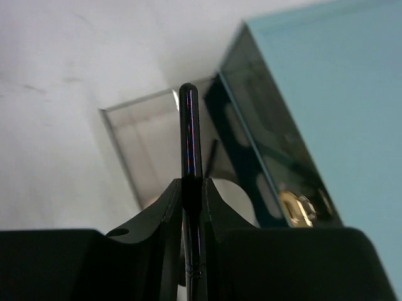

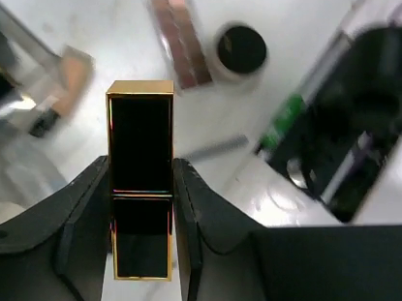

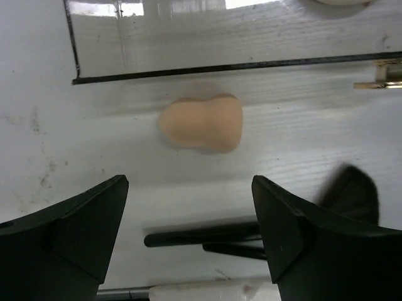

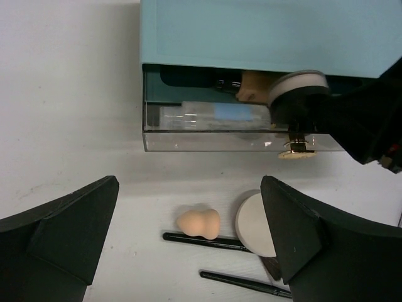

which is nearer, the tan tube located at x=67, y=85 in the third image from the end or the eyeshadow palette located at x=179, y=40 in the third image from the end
tan tube
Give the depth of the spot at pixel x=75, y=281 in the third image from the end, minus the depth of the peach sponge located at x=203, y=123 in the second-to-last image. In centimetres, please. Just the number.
-7.1
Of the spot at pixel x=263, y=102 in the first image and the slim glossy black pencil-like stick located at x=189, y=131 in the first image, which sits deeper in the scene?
spot at pixel x=263, y=102 in the first image
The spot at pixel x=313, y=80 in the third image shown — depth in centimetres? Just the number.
16.9
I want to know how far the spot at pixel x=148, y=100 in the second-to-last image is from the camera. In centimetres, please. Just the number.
18.1
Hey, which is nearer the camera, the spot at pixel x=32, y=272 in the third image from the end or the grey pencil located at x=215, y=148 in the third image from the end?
spot at pixel x=32, y=272 in the third image from the end
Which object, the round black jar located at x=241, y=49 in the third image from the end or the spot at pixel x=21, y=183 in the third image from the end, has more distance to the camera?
round black jar located at x=241, y=49 in the third image from the end
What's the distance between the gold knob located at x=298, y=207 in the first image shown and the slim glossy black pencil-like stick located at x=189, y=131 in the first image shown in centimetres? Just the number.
12.9
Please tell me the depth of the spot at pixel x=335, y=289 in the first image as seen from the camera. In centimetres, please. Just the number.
2.9
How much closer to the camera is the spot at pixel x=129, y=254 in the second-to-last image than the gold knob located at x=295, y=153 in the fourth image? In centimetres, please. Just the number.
3.7
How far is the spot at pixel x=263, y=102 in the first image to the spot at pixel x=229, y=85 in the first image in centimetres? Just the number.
5.8
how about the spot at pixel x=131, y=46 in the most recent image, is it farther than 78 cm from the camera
no
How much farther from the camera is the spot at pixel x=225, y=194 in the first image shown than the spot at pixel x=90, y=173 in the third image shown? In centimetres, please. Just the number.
10.6
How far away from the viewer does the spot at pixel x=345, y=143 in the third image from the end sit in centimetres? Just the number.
45.0
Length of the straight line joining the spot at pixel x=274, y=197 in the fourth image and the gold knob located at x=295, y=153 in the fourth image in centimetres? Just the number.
14.4
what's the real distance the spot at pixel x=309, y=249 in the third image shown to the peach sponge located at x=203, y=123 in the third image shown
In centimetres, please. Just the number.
9.5
